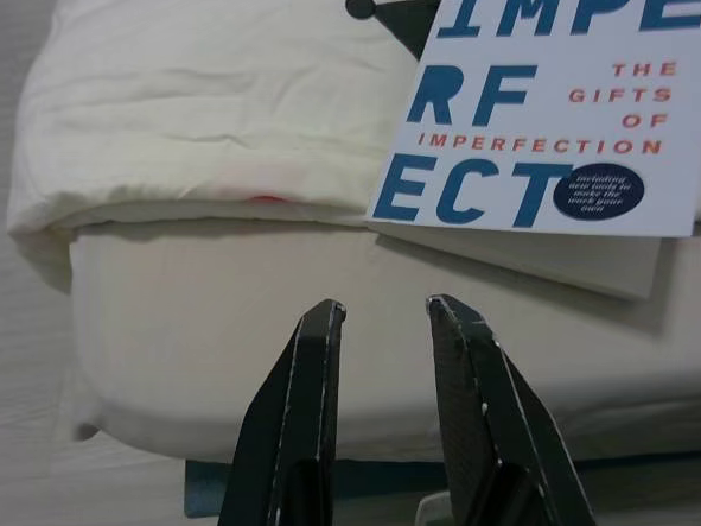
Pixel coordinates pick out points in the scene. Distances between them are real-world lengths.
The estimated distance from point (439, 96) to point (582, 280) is 4.8 inches.
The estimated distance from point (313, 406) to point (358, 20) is 10.6 inches.
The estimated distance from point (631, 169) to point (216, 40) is 9.2 inches.
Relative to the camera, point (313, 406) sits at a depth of 2.8 inches.
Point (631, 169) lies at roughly 7.9 inches from the camera.
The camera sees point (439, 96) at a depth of 10.2 inches.
